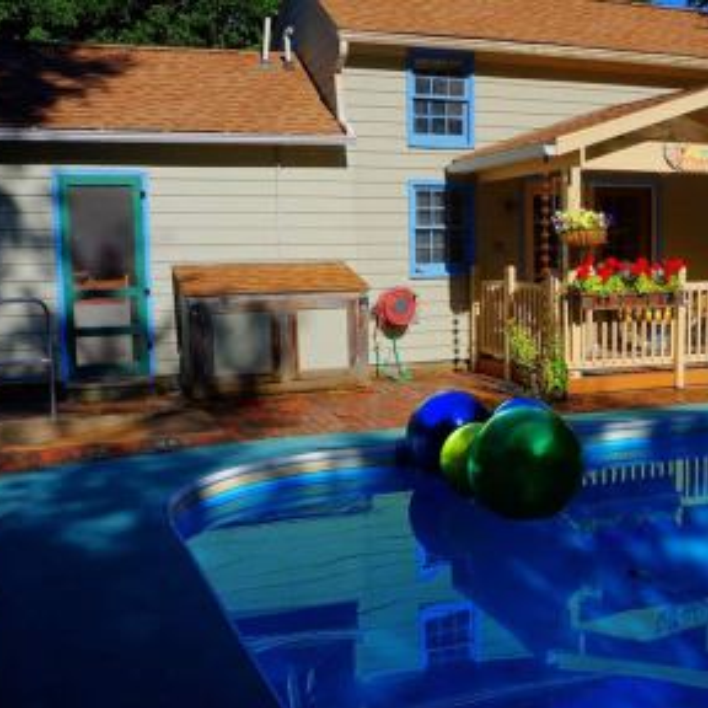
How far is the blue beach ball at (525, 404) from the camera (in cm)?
709.6
